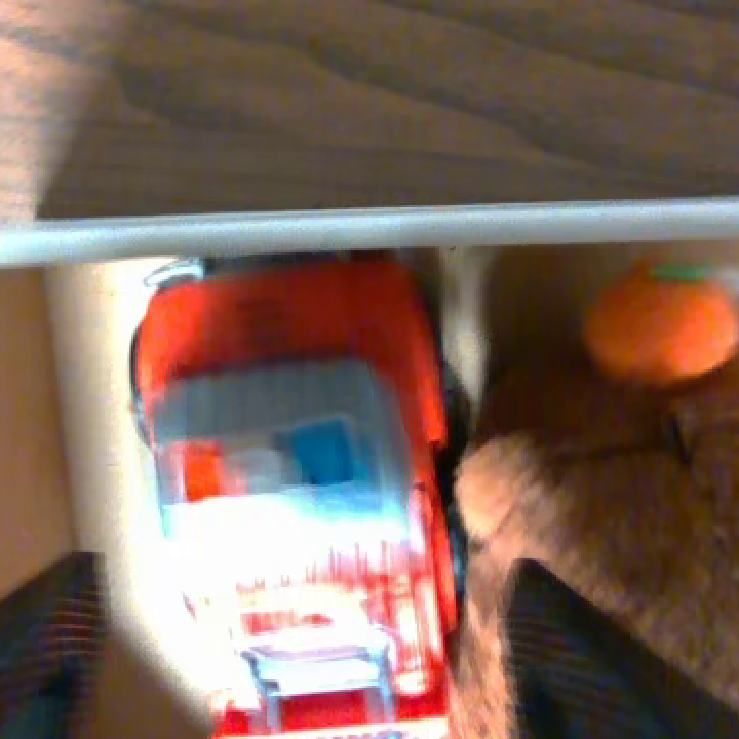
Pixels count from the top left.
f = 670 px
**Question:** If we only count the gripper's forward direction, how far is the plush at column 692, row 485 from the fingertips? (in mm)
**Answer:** 20 mm

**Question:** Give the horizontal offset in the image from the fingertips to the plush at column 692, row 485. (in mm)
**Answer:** 66 mm right

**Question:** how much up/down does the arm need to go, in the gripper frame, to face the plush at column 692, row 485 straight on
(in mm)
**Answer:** 8 mm up

